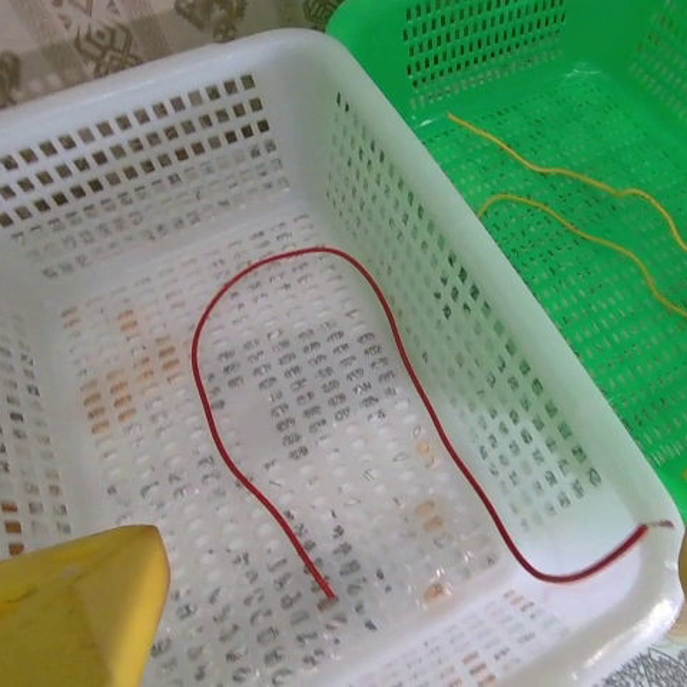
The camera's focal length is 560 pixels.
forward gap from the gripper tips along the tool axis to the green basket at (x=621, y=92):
0.40 metres
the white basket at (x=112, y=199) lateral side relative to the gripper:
left
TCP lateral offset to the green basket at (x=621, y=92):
right 0.16 metres
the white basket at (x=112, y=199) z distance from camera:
0.33 metres
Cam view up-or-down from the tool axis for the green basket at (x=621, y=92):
up
